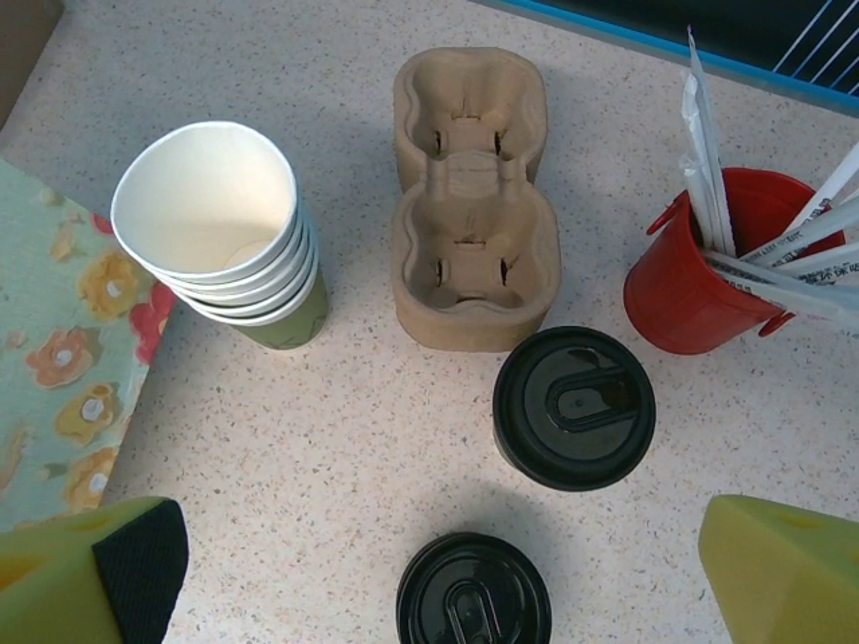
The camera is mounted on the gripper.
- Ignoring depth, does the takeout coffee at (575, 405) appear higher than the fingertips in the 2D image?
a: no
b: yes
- b
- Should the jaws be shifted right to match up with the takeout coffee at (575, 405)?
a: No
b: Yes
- b
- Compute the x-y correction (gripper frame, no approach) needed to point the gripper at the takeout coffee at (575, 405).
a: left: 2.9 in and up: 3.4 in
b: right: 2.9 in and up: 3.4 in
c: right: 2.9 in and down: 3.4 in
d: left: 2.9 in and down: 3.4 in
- c
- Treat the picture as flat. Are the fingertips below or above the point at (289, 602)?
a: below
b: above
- b
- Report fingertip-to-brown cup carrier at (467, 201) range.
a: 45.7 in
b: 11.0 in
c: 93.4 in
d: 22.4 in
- b
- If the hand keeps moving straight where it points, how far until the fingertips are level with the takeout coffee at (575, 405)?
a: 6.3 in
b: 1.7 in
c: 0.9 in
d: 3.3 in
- a
